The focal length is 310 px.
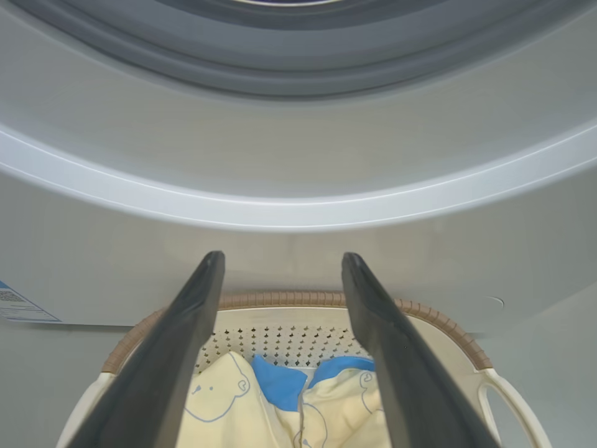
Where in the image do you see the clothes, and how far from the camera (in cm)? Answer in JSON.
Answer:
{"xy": [234, 404], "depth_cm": 26.6}

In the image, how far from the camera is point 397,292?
0.857ft

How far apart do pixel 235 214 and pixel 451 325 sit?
19.4 cm

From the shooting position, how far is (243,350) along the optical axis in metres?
0.303

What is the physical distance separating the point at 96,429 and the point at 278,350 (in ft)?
0.920

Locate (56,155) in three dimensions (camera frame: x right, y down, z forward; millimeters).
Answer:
(-130, -37, 155)

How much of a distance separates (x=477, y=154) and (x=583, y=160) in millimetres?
51

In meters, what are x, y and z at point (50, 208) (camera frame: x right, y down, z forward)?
(-0.143, -0.009, 0.165)

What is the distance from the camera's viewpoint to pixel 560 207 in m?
0.175

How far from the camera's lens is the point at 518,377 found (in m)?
0.383

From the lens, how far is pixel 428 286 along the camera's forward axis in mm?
253

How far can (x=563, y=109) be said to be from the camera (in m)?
0.144

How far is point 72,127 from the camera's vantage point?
14.4cm

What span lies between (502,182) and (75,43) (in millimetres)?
217

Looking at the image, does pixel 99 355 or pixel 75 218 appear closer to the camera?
pixel 75 218

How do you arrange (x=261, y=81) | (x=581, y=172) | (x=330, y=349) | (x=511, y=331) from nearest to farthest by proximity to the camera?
(x=261, y=81), (x=581, y=172), (x=330, y=349), (x=511, y=331)

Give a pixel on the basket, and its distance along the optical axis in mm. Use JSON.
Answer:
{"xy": [431, 317], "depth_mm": 260}

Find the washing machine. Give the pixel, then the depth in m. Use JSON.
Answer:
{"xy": [283, 162], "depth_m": 0.169}

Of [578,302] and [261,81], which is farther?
[578,302]

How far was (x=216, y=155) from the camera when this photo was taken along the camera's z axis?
16.4cm
